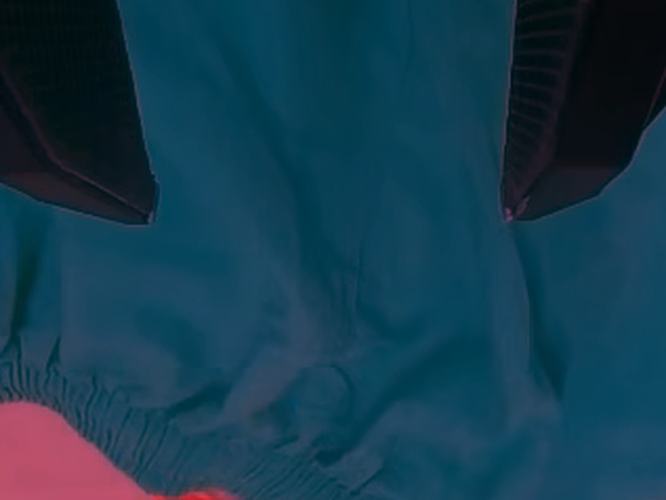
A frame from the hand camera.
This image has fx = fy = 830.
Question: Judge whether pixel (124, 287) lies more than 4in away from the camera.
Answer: yes

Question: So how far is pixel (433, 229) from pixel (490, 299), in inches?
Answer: around 1.0in

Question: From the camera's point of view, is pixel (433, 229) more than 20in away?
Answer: no

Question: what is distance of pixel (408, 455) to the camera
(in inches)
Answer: around 10.2in

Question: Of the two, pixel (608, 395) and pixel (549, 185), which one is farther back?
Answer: pixel (608, 395)

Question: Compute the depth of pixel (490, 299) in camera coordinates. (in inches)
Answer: around 8.8in

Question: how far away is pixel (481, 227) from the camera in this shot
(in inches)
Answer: around 8.4in

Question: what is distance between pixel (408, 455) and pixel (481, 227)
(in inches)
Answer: around 3.4in

